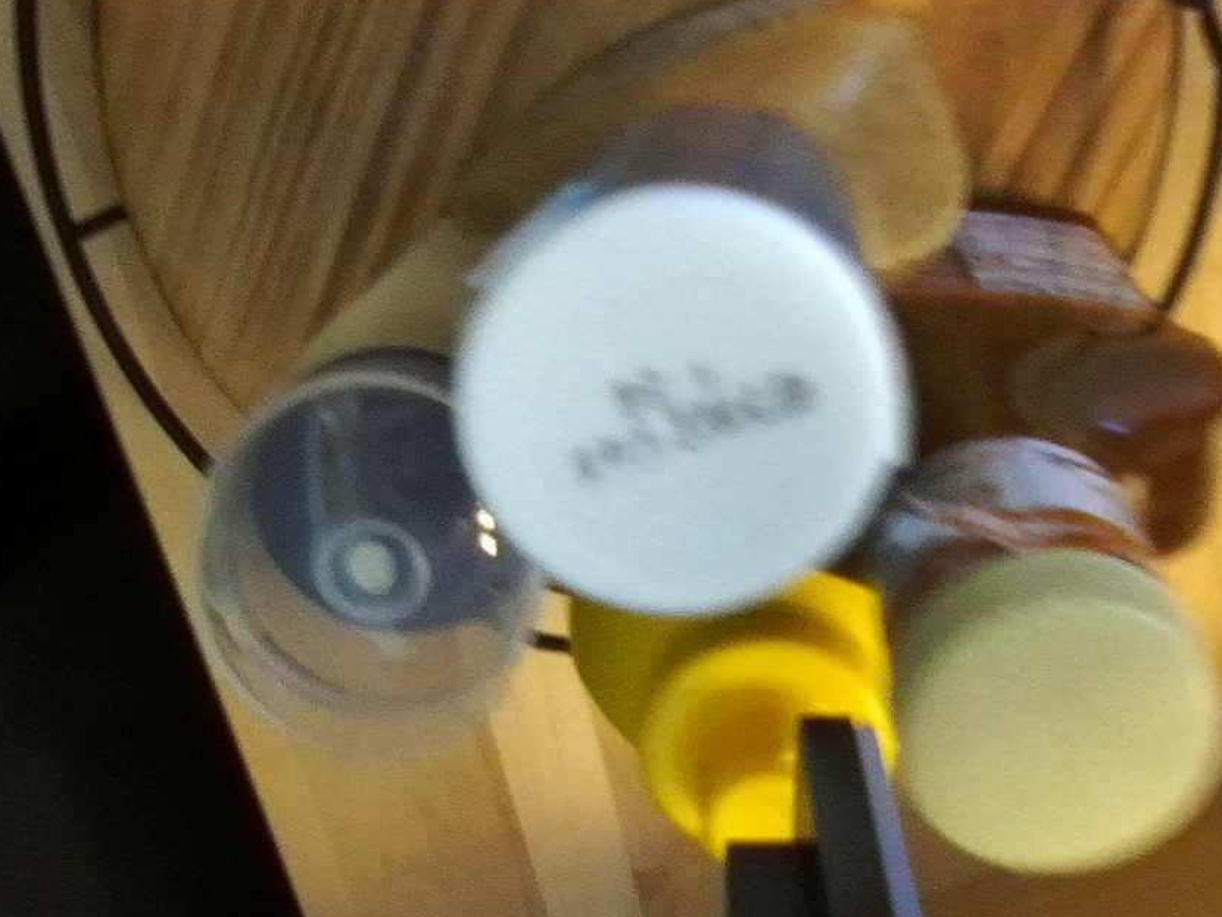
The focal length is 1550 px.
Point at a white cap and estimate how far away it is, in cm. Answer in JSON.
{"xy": [679, 351], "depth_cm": 14.0}
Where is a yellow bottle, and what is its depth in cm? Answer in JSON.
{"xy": [708, 688], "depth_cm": 22.6}
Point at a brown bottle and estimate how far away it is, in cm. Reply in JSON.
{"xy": [1051, 356], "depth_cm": 22.7}
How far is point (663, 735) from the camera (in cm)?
23.2
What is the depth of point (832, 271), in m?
0.137
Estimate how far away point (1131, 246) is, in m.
0.348
